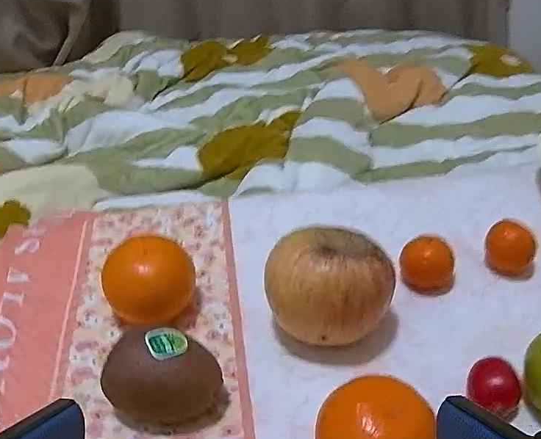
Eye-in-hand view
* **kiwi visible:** True
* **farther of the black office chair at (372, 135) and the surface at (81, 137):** Not in the image
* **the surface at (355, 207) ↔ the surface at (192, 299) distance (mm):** 151
